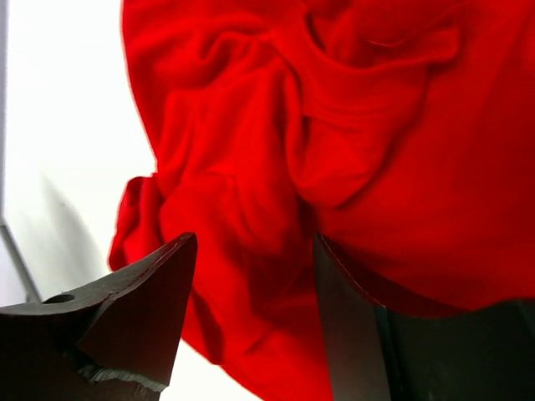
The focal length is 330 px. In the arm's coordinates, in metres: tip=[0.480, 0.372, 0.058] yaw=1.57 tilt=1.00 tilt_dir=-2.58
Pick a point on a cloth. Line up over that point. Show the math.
Cloth: pixel (366, 123)
Spot straight below the gripper: (270, 238)
Error right in the image ≈ 0.045 m
Error up in the image ≈ 0.051 m
Image right, in the arm's axes = (cos(yaw), sin(yaw)) = (cos(1.57), sin(1.57)) = (0.001, 1.000)
Image up, in the arm's axes = (-sin(yaw), cos(yaw)) = (-1.000, 0.001)
Move = error right × image right + error up × image up = 0.045 × (0.001, 1.000) + 0.051 × (-1.000, 0.001) = (-0.051, 0.045) m
Target = tip + move = (0.480, 0.372) + (-0.051, 0.045) = (0.429, 0.417) m
Length of the move = √((-0.051)² + 0.045²) = 0.068 m
Lined up to begin with (within 0.02 m)? 0.068 ≥ 0.02, so no
